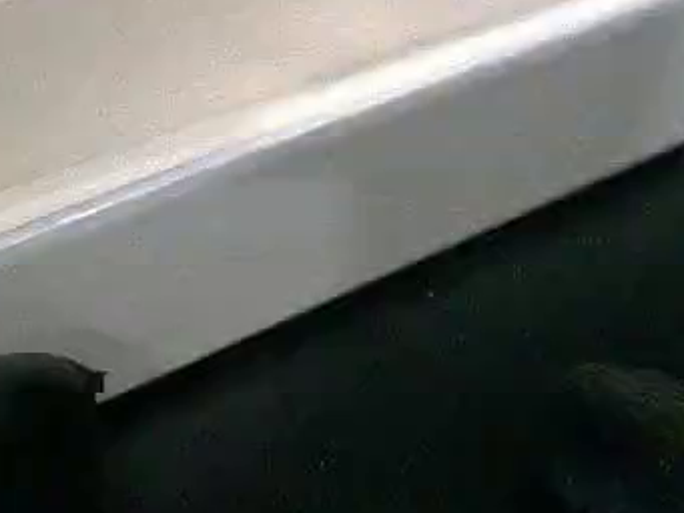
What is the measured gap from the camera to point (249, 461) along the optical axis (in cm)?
11.6

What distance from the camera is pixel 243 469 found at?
0.380 ft

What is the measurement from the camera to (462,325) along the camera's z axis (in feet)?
0.437

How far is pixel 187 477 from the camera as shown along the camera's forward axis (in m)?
0.114
